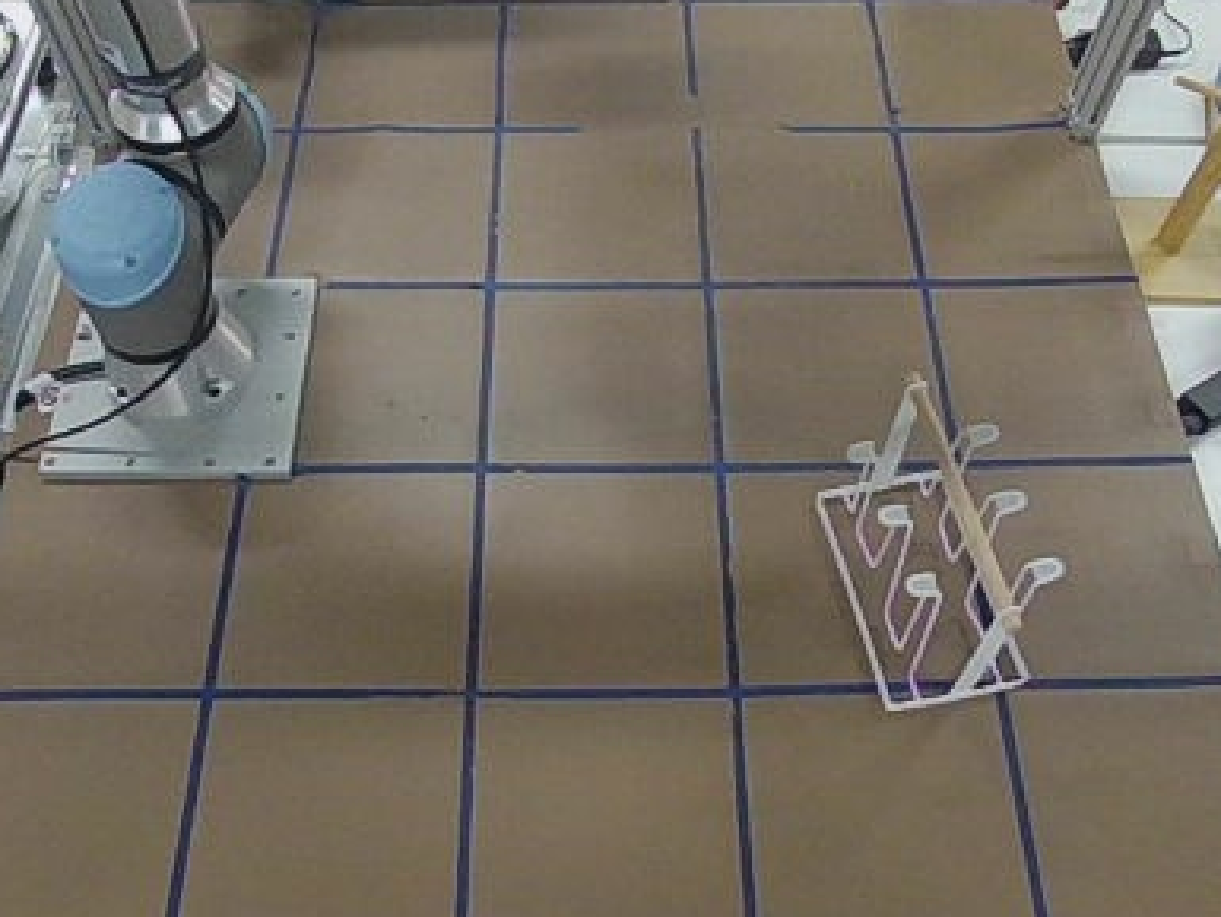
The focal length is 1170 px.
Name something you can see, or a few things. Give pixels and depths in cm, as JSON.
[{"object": "wooden mug tree stand", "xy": [1200, 242], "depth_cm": 140.2}, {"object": "white wire cup rack", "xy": [918, 544], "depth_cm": 113.6}]
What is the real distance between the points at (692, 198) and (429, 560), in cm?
54.7
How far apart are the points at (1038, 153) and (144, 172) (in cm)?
100.3
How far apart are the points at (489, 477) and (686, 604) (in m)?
0.239
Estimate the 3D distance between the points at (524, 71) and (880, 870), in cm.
103.9
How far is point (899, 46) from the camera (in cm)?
149.8
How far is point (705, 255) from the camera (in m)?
1.319
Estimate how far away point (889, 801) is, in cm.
101.1
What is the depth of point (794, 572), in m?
1.122
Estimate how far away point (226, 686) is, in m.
1.069
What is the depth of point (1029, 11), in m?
1.524
